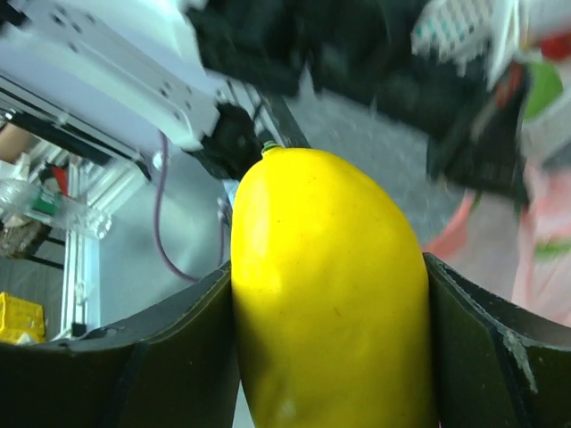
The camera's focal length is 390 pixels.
To slide the yellow fruit located at (x=329, y=280) away from the green apple, which way should I push it, right or left, from the camera's view? Format: JSON
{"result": "left"}
With scissors working down from the picture's top, which of the yellow fruit located at (x=329, y=280) or the green apple do they reach first? Format: JSON
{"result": "the green apple"}
If the arms must not cross, with one working from the image's left and the other from its right, which object goes to the right arm, the green apple or the yellow fruit located at (x=329, y=280)? Format: JSON
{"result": "the green apple"}
Taking image rows numbered from the bottom, is the row of the green apple minus the row of the yellow fruit located at (x=329, y=280) positive or negative? Format: JSON
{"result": "positive"}
